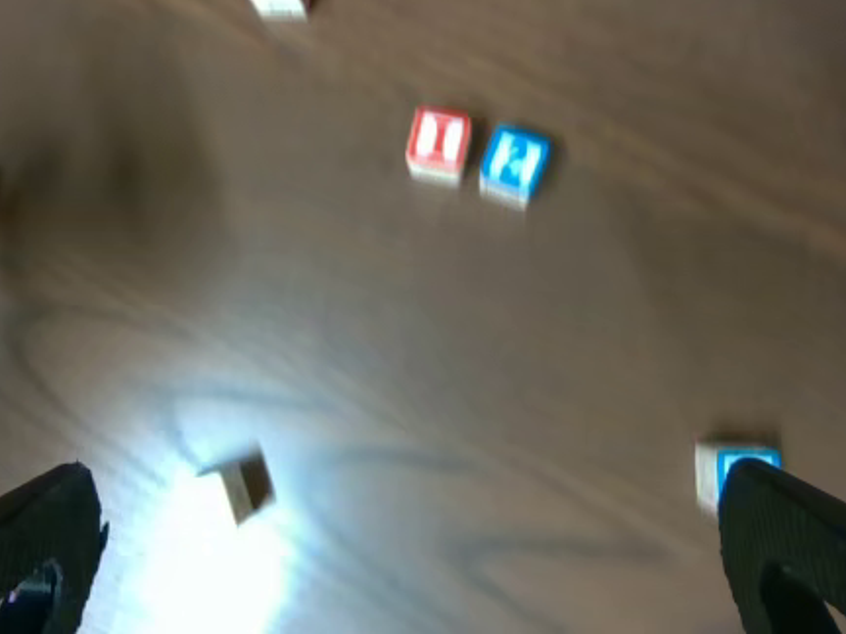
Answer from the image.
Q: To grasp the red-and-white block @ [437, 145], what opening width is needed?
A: Close to 1.2 inches.
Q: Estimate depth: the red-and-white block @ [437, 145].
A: The red-and-white block @ [437, 145] sits about 13.5 inches away.
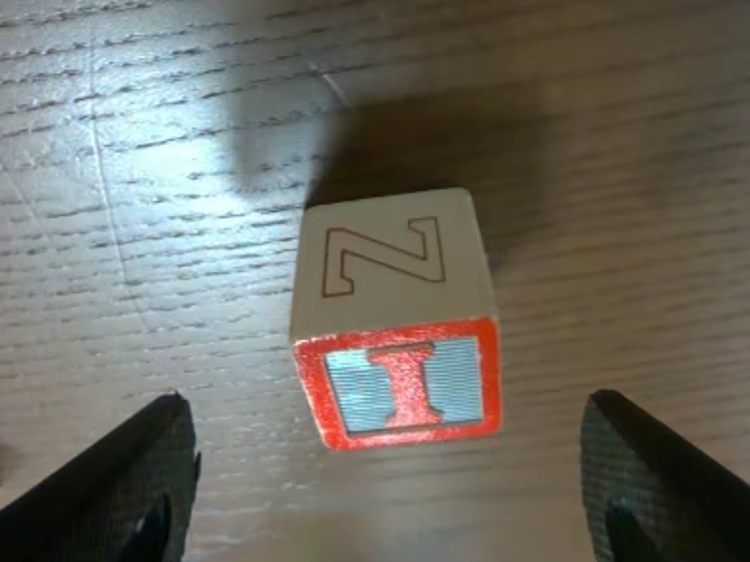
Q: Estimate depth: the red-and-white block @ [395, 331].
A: The red-and-white block @ [395, 331] sits about 3.4 inches away.
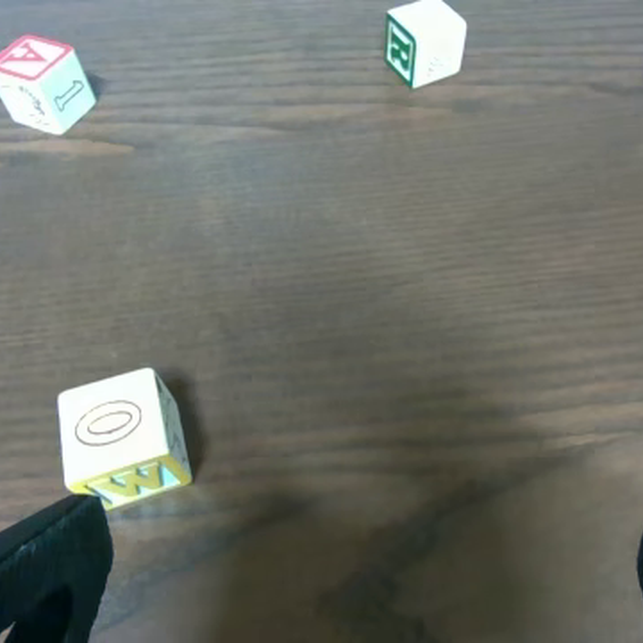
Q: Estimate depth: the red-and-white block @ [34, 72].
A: The red-and-white block @ [34, 72] sits about 10.3 inches away.
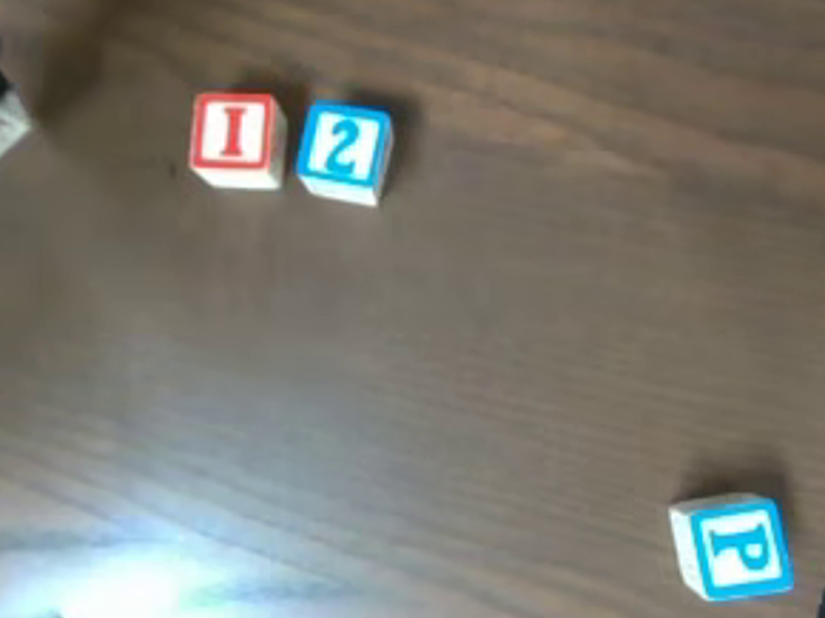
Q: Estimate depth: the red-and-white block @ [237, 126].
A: The red-and-white block @ [237, 126] sits about 13.7 inches away.
